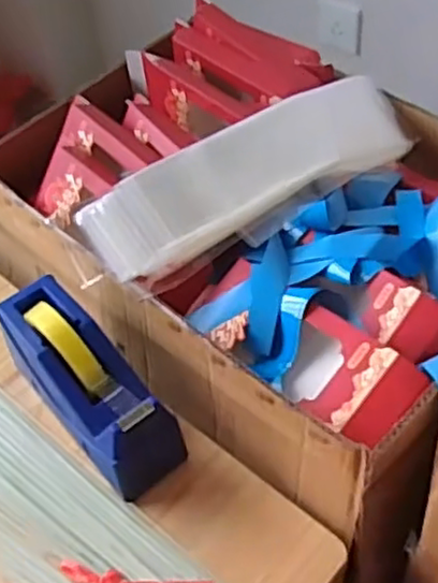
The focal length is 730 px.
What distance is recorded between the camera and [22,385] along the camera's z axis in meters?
0.729

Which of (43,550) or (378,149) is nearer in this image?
(43,550)

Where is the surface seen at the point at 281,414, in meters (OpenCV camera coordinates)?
(0.049, 0.096, 0.581)

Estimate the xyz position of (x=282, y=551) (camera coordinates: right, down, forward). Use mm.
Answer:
(51, 207, 596)

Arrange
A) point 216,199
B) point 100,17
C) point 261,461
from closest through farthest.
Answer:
point 261,461
point 216,199
point 100,17

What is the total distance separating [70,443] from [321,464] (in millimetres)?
239

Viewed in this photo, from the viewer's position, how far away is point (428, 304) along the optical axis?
2.078 ft

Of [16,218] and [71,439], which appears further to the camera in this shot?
[16,218]

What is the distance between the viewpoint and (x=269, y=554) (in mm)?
597

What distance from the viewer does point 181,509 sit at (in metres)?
0.632

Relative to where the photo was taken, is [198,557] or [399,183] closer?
[198,557]

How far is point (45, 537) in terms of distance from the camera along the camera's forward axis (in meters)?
0.610

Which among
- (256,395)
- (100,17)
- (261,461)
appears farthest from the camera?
(100,17)

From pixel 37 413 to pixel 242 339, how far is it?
21.6cm

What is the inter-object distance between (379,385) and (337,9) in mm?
935

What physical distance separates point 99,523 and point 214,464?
11.0 cm

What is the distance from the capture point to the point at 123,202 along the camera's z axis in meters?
0.692

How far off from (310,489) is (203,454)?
103mm

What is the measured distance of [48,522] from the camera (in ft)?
2.035

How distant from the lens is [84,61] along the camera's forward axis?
1.839 meters

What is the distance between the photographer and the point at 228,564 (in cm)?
59.5

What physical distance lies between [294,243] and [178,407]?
0.638 ft

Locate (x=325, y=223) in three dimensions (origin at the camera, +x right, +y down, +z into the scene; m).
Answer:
(0.099, -0.063, 0.684)
